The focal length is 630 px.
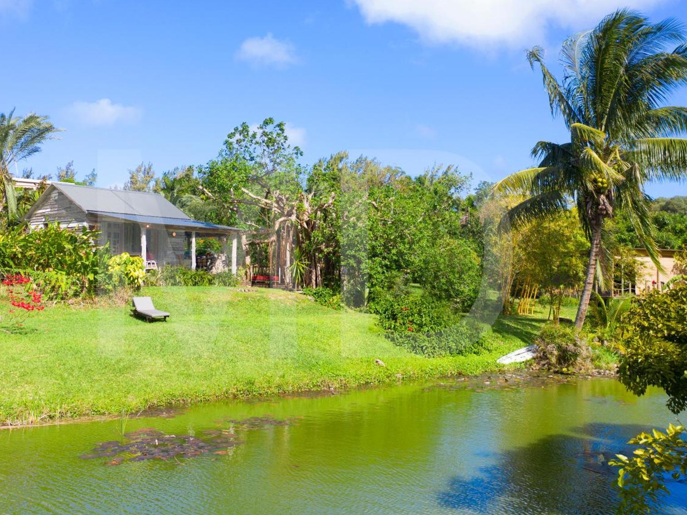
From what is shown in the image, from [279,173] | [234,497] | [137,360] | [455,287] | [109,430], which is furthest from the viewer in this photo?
[279,173]

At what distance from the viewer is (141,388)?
1133cm

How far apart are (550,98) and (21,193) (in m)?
26.5

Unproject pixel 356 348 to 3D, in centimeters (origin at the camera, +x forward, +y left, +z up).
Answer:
(1638, -33, -234)

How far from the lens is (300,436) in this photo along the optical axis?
10.1m

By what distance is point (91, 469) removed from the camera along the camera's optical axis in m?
7.97

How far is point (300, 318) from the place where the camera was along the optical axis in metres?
18.7

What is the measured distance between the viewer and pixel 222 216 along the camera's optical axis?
3016 cm

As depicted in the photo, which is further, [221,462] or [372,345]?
[372,345]

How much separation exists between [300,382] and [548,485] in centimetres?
613

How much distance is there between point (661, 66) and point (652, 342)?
44.1 feet

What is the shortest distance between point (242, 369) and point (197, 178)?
74.8 feet

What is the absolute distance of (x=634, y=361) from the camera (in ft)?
22.1

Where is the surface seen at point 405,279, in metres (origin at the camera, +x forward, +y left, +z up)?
(21.07, -2.02, -0.71)

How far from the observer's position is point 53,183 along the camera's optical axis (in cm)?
2469

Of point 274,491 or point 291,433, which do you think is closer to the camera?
point 274,491

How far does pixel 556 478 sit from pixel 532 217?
1253cm

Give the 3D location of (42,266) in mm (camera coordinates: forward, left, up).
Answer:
(17058, 8319, -259)

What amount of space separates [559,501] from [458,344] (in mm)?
10244

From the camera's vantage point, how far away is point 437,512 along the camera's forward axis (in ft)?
23.8

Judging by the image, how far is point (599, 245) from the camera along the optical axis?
782 inches

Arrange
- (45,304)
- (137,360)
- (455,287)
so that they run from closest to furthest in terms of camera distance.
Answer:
(137,360) < (45,304) < (455,287)

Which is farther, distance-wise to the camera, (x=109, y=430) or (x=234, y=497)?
(x=109, y=430)
